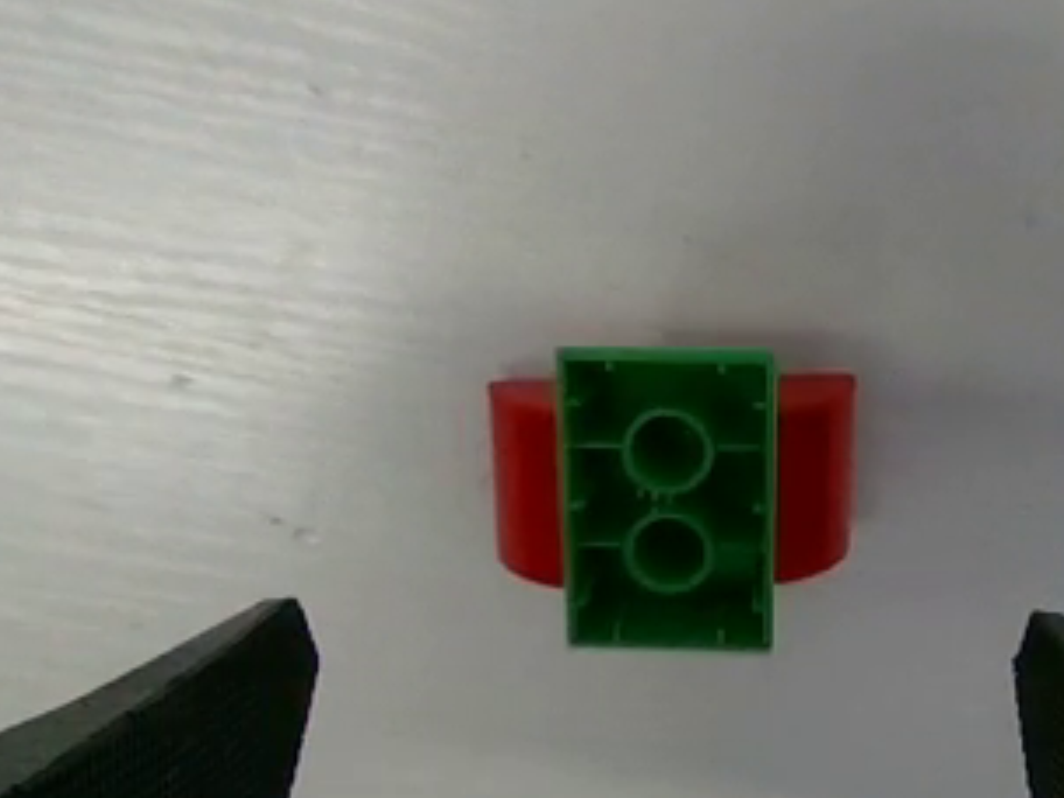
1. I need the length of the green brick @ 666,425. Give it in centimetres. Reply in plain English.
In the real world, the longest dimension of the green brick @ 666,425 is about 4.6 cm.
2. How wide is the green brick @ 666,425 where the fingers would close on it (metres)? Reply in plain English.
The green brick @ 666,425 is approximately 0.030 m in width.
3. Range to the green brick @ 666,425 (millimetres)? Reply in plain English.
The estimated depth of the green brick @ 666,425 from the camera is 200 mm.
